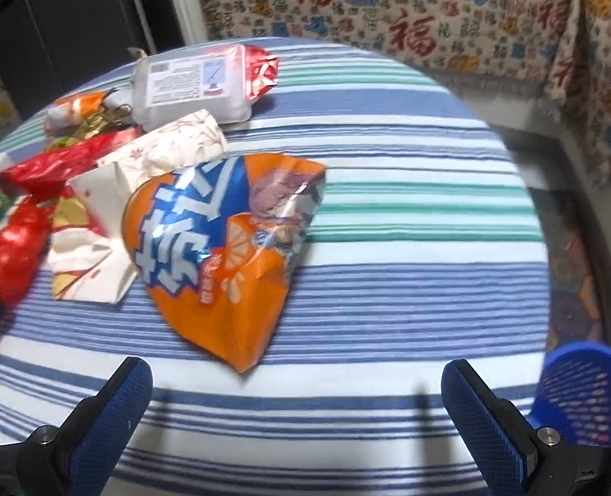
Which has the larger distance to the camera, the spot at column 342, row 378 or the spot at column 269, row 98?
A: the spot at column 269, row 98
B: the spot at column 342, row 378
A
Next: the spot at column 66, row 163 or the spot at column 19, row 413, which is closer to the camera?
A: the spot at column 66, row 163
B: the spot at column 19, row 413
B
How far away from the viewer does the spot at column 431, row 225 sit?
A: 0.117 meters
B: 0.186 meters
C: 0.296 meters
B
